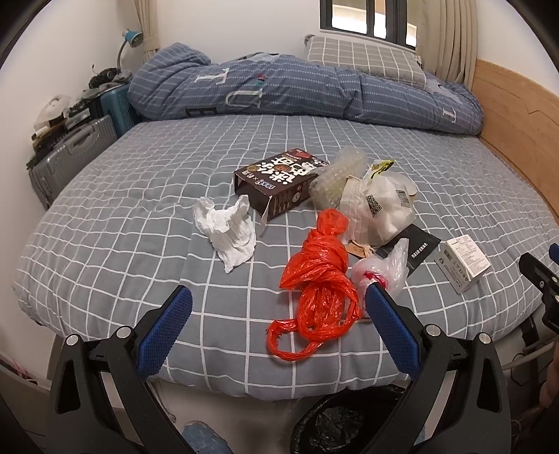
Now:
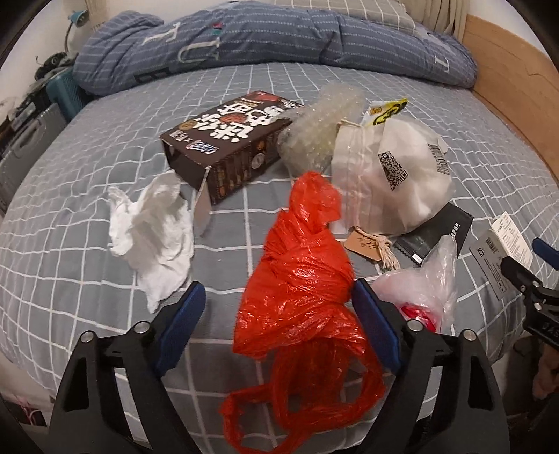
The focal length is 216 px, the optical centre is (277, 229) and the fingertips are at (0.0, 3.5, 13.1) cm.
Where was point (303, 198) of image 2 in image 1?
[323, 222]
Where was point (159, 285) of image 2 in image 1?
[234, 258]
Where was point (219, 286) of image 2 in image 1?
[270, 263]
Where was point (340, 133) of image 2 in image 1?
[347, 183]
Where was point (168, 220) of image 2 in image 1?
[242, 223]
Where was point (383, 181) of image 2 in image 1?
[368, 212]
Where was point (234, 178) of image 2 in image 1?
[281, 206]
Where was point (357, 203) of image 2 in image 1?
[353, 225]
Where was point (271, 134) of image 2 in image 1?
[306, 181]
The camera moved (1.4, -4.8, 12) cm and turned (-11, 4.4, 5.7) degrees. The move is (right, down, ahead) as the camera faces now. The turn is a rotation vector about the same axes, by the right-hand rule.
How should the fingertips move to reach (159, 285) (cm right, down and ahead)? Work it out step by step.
Match in image 1: (234, 258)
Lens distortion: too large to triangulate
Depth by eye: about 13.9 cm
Right of the camera: about -8.8 cm
Down from the camera: about 4.1 cm
Offset = (right, down, depth) - fingertips = (-8.8, 4.1, 13.9) - (0.0, 3.5, 13.1) = (-8.8, 0.6, 0.8) cm
Would closing now pinch that exact spot? no
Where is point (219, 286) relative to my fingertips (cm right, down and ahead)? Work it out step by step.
Match in image 1: (270, 263)
Lens distortion: small
Without the rotation = (270, 263) rotated by (11, -4.4, -5.7) degrees = (255, 223)
Parallax in y = 223 - 286 = -63 px
Pixels from centre = 223 - 229 = -6 px
Depth = (focal length * move down - pixels from centre * move ahead) / parallax = (216 * (-4.8) - (-6) * 12) / (-63) = (-1036.8 - (-72)) / (-63) = -964.8 / (-63) = 15.3 cm
Right of the camera: about -4.4 cm
Down from the camera: about 4.3 cm
Offset = (right, down, depth) - fingertips = (-4.4, 4.3, 15.3) - (0.0, 3.5, 13.1) = (-4.4, 0.8, 2.2) cm
Would closing now pinch that exact spot? no
